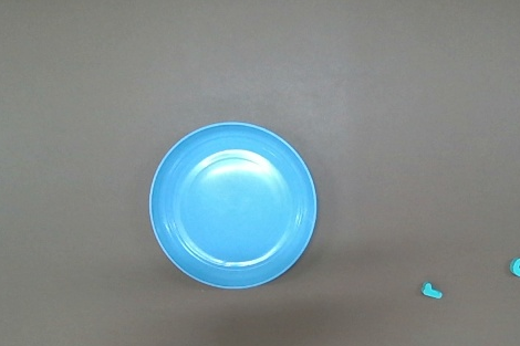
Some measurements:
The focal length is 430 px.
the blue plate how wide
(in cm) Tell me briefly. About 19.7 centimeters, judging by the image.
